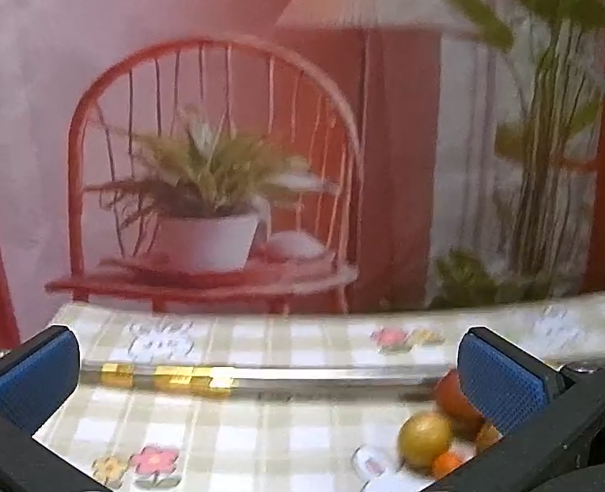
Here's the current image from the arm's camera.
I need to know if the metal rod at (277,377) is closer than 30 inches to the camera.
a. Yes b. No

a

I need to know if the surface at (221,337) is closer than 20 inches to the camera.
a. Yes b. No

b

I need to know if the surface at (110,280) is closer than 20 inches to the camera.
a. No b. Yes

a

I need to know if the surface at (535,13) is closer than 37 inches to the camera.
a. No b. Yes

b

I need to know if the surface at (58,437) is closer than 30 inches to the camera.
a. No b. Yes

b

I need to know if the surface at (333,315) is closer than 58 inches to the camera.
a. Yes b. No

a

